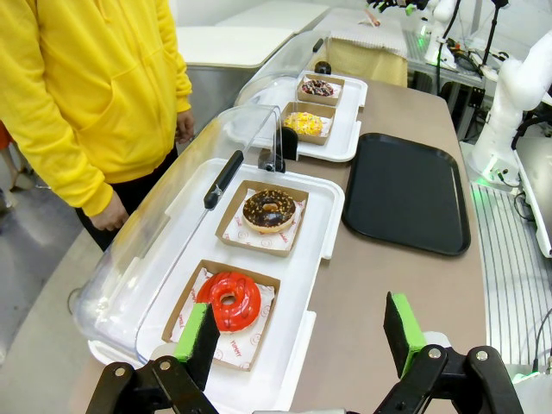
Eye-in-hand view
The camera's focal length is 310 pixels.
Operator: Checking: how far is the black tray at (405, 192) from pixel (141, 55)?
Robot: 602 mm
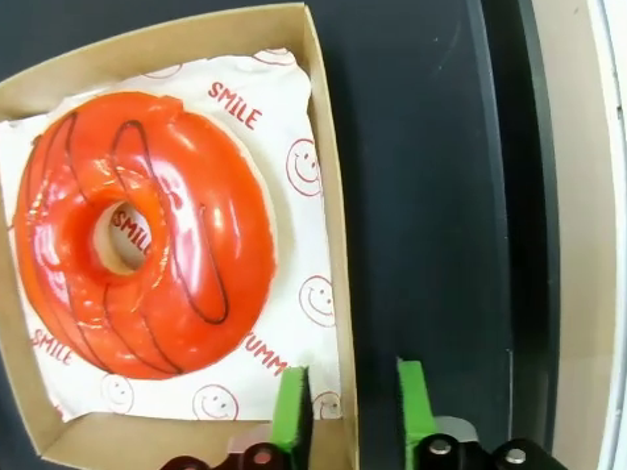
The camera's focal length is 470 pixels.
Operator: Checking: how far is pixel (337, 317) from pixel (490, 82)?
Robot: 95 mm
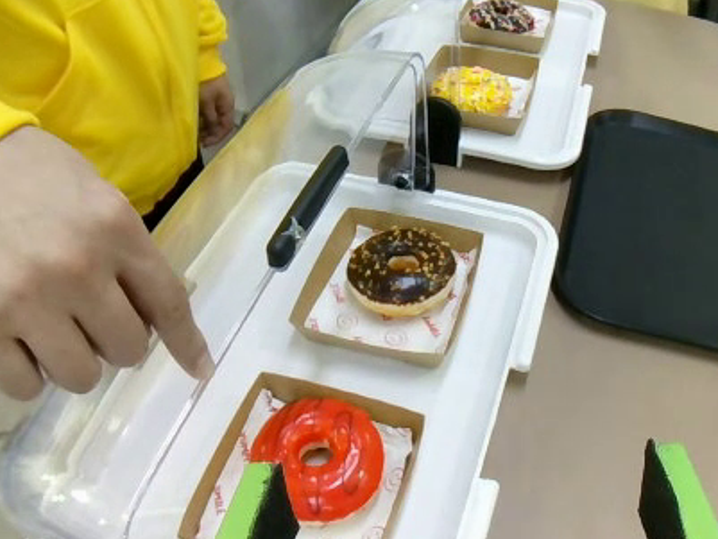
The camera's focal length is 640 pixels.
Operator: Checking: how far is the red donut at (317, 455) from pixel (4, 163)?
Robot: 299 mm
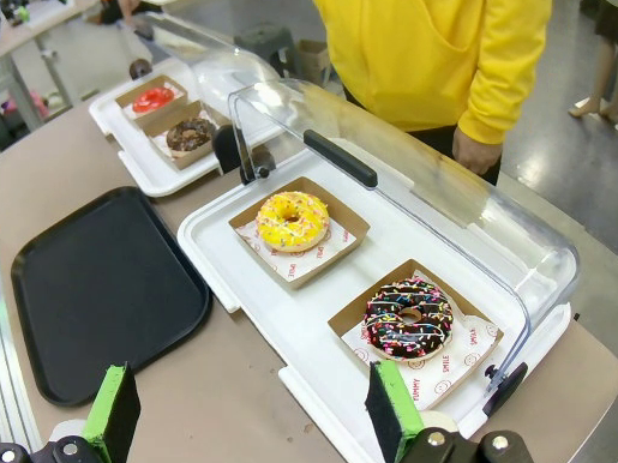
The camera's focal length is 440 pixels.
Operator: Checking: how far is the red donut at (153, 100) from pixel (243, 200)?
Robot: 440 mm
